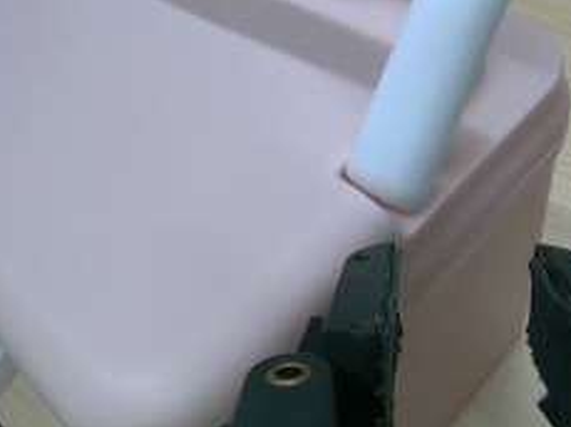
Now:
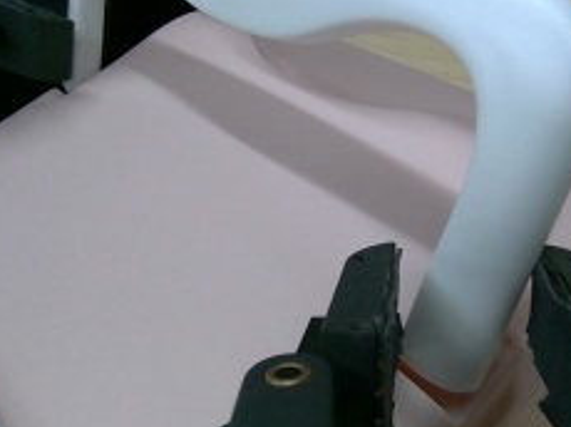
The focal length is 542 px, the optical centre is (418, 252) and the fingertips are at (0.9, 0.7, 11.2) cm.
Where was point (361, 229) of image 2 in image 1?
[305, 81]
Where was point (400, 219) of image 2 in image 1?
[338, 64]
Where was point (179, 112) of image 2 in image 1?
out of view
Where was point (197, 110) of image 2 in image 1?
out of view
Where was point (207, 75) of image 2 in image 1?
out of view
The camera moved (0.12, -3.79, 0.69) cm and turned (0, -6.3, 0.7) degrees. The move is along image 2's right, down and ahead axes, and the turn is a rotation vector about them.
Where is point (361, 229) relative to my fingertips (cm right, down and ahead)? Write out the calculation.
Match in image 1: (305, 81)
Lens distortion: small
With the camera's turn undone = (305, 81) rotated by (0, 6.3, -0.7) degrees = (364, 85)
Shift in y = 85 - 229 = -144 px
Pixels from centre = 85 - 252 = -167 px
Depth = (focal length * move down - pixels from centre * move ahead) / shift = (542 * (-3.79) - (-167) * 0.69) / (-144) = (-2054.18 - (-115.23)) / (-144) = -1938.95 / (-144) = 13.5 cm
Right of the camera = (x - centre x) * depth / focal length = (361 - 418) * 13.5 / 542 = -1.4 cm
Down from the camera = (y - centre y) * depth / focal length = (229 - 252) * 13.5 / 542 = -0.6 cm
Offset = (right, down, depth) - fingertips = (-1.4, -0.6, 13.5) - (0.9, 0.7, 11.2) = (-2.3, -1.3, 2.3) cm
Between the fingers? no
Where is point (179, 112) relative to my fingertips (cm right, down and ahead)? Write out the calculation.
Match in image 1: out of view, so can't triangulate
Estimated depth: about 19.1 cm
Right of the camera = (x - centre x) * depth / focal length = (179 - 418) * 19.1 / 542 = -8.4 cm
Down from the camera = (y - centre y) * depth / focal length = (112 - 252) * 19.1 / 542 = -4.9 cm
Offset = (right, down, depth) - fingertips = (-8.4, -4.9, 19.1) - (0.9, 0.7, 11.2) = (-9.3, -5.6, 7.9) cm
Between the fingers? no
